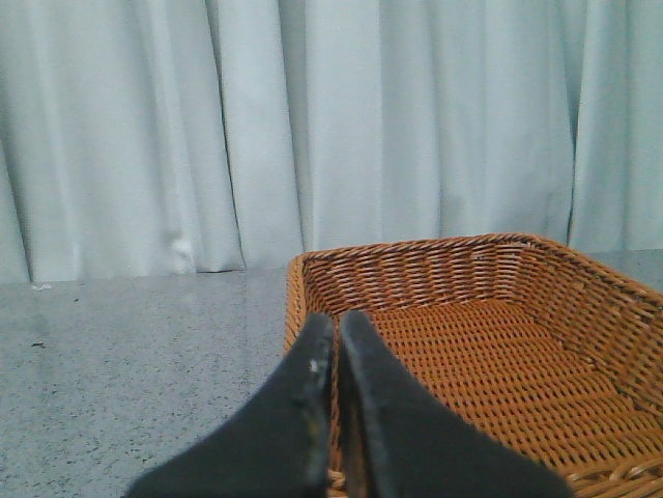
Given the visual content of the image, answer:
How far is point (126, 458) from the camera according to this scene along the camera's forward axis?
309 mm

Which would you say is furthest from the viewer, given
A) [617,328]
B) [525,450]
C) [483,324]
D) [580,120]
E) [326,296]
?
[580,120]

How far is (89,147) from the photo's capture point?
64.3 centimetres

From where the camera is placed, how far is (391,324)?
446 mm

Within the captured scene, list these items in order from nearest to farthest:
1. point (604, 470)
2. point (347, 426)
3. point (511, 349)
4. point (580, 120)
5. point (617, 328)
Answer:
point (347, 426) < point (604, 470) < point (617, 328) < point (511, 349) < point (580, 120)

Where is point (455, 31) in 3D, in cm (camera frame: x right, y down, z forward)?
(15.3, -24.4, 63.8)

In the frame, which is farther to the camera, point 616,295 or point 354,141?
point 354,141

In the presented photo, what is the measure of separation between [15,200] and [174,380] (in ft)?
1.41

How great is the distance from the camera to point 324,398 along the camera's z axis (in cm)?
7.4

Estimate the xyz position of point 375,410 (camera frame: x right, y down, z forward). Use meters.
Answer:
(0.006, 0.025, 0.070)

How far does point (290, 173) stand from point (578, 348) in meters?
0.39

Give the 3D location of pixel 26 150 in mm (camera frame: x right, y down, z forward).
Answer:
(-391, -99, 660)

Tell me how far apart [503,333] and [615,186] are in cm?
36.8

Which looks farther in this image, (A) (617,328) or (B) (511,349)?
(B) (511,349)

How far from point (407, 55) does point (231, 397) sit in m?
0.45

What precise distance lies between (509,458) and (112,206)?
26.77 inches

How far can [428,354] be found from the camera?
38.4cm

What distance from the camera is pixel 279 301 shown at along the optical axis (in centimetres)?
55.8

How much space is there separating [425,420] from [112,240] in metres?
0.68

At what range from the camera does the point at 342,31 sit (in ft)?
2.00

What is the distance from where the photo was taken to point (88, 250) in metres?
0.68

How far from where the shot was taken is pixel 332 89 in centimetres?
62.6

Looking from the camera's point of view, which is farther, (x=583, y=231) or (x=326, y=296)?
(x=583, y=231)
